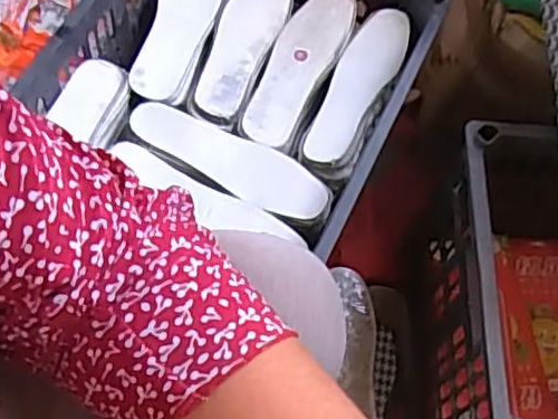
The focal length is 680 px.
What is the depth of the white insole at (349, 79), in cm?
75.7
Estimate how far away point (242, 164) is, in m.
0.720
